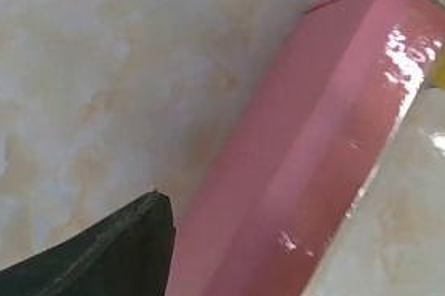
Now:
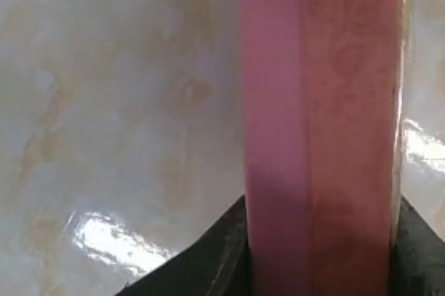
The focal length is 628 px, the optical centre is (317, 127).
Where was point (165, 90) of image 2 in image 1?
[207, 76]
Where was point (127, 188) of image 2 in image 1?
[161, 144]
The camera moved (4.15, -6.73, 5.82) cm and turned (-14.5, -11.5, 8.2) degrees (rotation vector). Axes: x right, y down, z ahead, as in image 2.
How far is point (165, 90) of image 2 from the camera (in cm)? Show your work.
Match in image 1: (207, 76)
Lens distortion: small
Without the rotation = (207, 76) rotated by (14.5, 11.5, -8.2) degrees = (314, -81)
Parallax in y = -81 - 90 = -171 px
Pixels from centre = -81 - 127 = -208 px
Depth = (focal length * move down - pixels from centre * move ahead) / parallax = (628 * (-6.73) - (-208) * 5.82) / (-171) = (-4226.44 - (-1210.56)) / (-171) = -3015.88 / (-171) = 17.6 cm
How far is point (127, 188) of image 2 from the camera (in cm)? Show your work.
Match in image 1: (161, 144)
Lens distortion: small
Without the rotation = (161, 144) rotated by (14.5, 11.5, -8.2) degrees = (281, -2)
Parallax in y = -2 - 188 = -190 px
Pixels from centre = -2 - 127 = -129 px
Depth = (focal length * move down - pixels from centre * move ahead) / parallax = (628 * (-6.73) - (-129) * 5.82) / (-190) = (-4226.44 - (-750.78)) / (-190) = -3475.66 / (-190) = 18.3 cm
